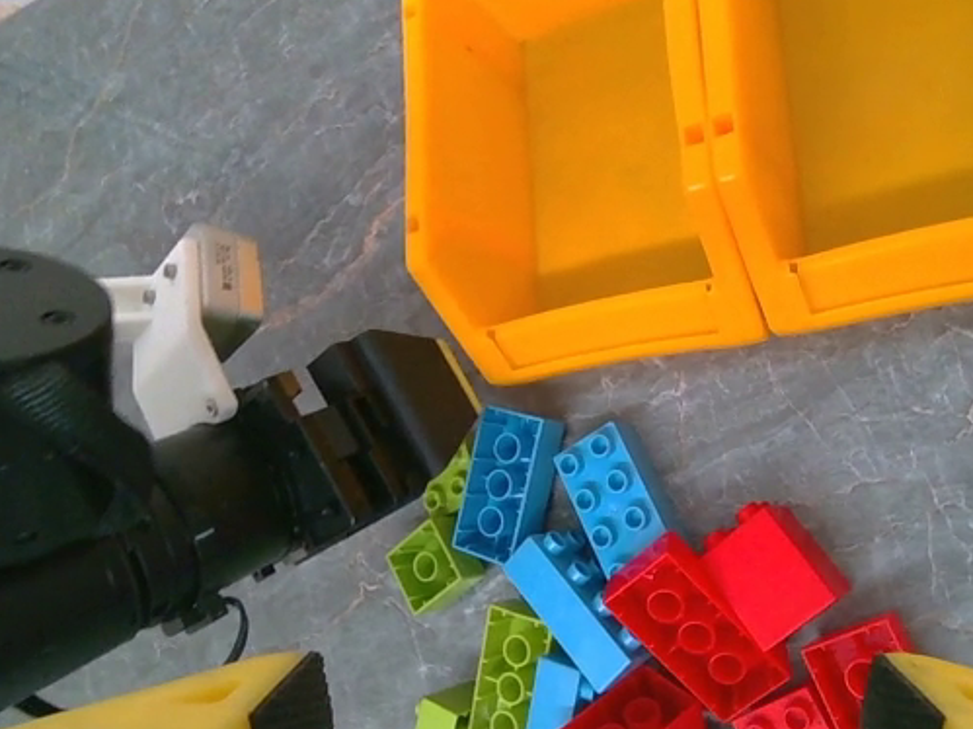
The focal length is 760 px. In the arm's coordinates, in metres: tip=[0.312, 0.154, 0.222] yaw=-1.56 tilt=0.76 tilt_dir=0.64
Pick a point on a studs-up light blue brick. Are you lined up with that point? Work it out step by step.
Studs-up light blue brick: pixel (515, 445)
Spot straight below the gripper: (878, 568)
Gap right in the image: about -0.143 m
Gap up in the image: about 0.050 m
Image right, in the arm's axes = (cos(yaw), sin(yaw)) = (cos(-1.56), sin(-1.56)) = (0.011, -1.000)
Image up, in the arm's axes = (-sin(yaw), cos(yaw)) = (1.000, 0.011)
Move = gap right * image right + gap up * image up = -0.143 * (0.011, -1.000) + 0.050 * (1.000, 0.011) = (0.048, 0.144) m
Goal = tip + move = (0.312, 0.154) + (0.048, 0.144) = (0.360, 0.298) m
Distance to move = sqrt(0.048^2 + 0.144^2) = 0.152 m
Lined up (within 0.02 m)? 0.152 >= 0.02, so no
